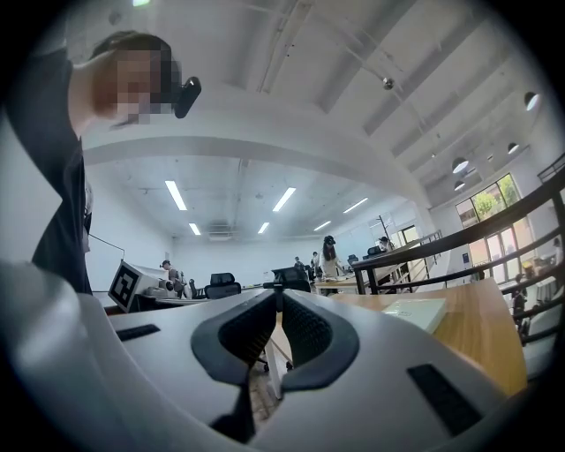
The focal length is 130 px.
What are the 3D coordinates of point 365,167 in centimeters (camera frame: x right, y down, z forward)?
(137.4, -92.1, 187.1)

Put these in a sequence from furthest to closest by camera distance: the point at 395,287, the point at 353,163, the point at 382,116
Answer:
the point at 382,116 → the point at 353,163 → the point at 395,287

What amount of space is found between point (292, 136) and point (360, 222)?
5719mm

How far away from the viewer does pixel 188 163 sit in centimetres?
254.1

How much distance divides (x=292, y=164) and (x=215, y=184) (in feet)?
9.021

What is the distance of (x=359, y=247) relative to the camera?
5.484 meters

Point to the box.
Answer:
(415,312)

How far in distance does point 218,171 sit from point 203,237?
3.942 metres

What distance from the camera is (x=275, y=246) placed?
6703 mm

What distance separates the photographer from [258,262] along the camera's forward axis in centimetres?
616.8

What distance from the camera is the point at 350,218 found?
6.118 m

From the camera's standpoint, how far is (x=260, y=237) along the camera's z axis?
660.2cm

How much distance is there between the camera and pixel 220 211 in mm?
4636

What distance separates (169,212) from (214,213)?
5.419ft

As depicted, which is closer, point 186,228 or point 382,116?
point 382,116

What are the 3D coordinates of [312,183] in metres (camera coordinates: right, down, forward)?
(1.041, -1.355, 4.296)

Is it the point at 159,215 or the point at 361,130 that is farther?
the point at 159,215

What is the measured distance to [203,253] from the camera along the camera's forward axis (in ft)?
18.059
